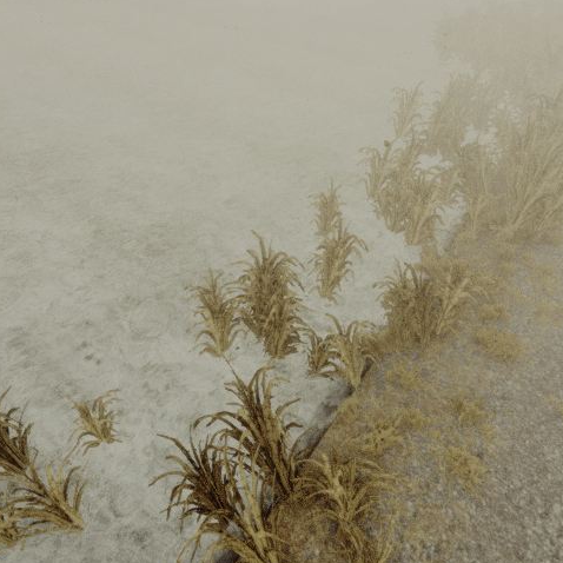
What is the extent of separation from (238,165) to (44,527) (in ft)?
29.4

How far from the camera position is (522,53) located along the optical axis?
1470cm

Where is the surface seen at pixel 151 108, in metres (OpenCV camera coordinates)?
(-4.72, -6.26, 13.11)

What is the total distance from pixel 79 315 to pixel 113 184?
4.40 meters

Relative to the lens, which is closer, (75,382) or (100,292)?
(75,382)

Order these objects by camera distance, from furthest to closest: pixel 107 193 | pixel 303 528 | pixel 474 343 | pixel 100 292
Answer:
pixel 107 193 → pixel 100 292 → pixel 474 343 → pixel 303 528

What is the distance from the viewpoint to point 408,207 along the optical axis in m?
7.97

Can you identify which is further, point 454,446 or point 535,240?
point 535,240

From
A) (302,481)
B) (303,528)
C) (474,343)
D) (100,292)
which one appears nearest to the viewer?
(303,528)

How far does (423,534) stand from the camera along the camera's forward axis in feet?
14.4

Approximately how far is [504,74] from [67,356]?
15.7 metres

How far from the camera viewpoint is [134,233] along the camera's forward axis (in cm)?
834

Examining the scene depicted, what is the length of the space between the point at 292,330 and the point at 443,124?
7.95 meters

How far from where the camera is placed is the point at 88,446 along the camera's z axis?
4.84 meters

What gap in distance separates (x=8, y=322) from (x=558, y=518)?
27.5 feet

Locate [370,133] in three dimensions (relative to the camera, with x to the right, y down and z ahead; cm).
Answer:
(302, -510, 1270)

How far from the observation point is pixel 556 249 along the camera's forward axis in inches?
312

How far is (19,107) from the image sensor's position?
40.8 feet

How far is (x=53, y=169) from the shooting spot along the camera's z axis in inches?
391

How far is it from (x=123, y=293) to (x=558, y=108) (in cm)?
1119

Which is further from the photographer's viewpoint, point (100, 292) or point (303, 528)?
point (100, 292)

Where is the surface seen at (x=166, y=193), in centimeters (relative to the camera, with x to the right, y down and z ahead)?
(-298, -229, 951)

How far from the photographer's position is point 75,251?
7808 mm
